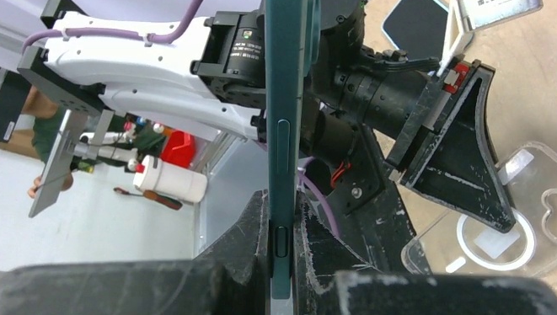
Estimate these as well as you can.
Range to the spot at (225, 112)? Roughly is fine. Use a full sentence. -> In this image, the depth of the spot at (225, 112) is roughly 17 in.
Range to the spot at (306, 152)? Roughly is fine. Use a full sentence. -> In this image, the depth of the spot at (306, 152) is roughly 18 in.
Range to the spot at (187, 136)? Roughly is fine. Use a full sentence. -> In this image, the depth of the spot at (187, 136) is roughly 52 in.
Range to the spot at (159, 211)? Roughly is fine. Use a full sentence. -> In this image, the depth of the spot at (159, 211) is roughly 120 in.
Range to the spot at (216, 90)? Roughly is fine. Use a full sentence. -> In this image, the depth of the spot at (216, 90) is roughly 13 in.
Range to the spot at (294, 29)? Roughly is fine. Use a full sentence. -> In this image, the depth of the spot at (294, 29) is roughly 3 in.
